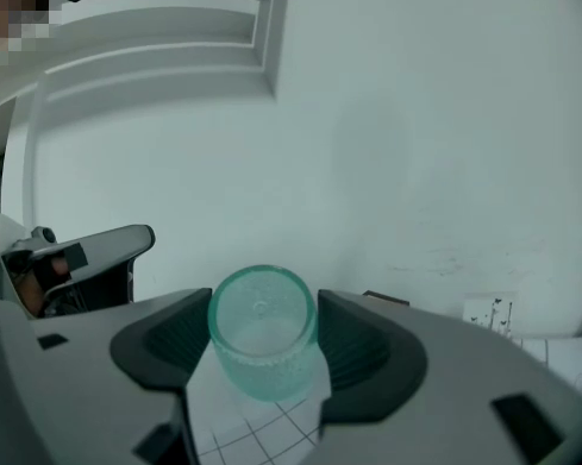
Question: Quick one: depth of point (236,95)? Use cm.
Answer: 52.5cm

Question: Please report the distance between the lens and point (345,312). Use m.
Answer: 0.078m

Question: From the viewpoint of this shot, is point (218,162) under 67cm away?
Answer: yep

